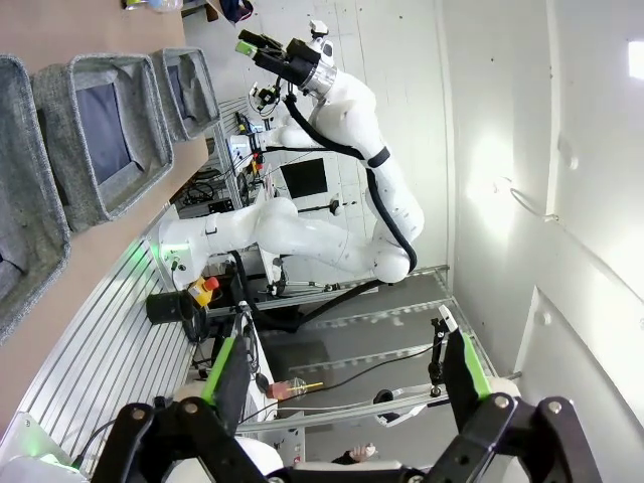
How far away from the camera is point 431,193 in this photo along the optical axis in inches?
153.94

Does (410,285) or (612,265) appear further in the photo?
(410,285)

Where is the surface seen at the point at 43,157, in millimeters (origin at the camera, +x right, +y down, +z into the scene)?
(-276, -88, 271)

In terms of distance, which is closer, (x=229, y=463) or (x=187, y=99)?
(x=229, y=463)

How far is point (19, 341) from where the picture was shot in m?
0.287

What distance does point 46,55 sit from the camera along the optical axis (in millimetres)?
348

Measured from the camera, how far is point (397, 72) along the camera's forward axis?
3350 millimetres

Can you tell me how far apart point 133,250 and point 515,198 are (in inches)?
101.86

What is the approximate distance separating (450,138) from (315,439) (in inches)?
128.05

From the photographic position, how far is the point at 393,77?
11.073ft

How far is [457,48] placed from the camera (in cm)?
300.9

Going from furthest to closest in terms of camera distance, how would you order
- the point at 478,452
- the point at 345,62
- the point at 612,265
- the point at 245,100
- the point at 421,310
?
the point at 421,310 > the point at 345,62 > the point at 245,100 > the point at 612,265 > the point at 478,452

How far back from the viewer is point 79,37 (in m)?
0.423

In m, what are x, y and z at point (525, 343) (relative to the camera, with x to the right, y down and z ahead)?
(1.616, 0.782, 2.601)

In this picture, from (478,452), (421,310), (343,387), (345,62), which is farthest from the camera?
(421,310)

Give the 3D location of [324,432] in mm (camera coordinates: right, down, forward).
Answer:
(-22, 1621, 2930)

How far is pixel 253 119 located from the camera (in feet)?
7.968

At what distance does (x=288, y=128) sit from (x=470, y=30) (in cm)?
202.5

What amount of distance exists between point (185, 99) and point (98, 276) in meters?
0.615

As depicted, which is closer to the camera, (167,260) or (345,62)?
(167,260)

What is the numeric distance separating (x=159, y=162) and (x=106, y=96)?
16.9 cm

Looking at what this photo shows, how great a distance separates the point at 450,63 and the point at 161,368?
12.043 feet

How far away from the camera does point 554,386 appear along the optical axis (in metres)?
2.189
